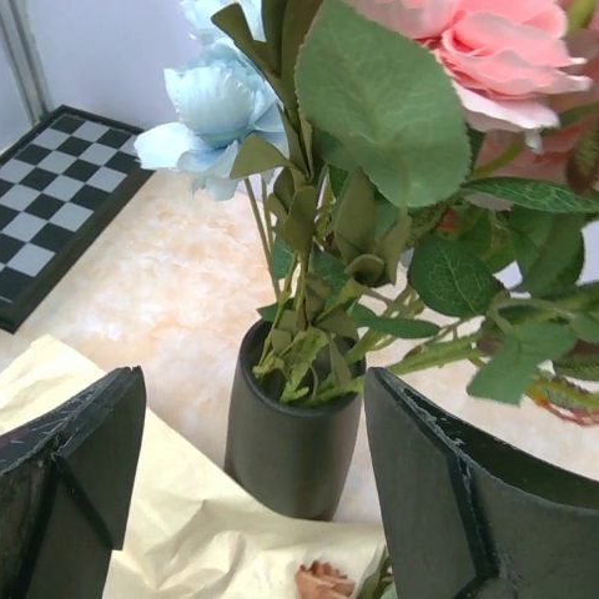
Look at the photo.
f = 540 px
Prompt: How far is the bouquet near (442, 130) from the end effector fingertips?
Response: 7.9 cm

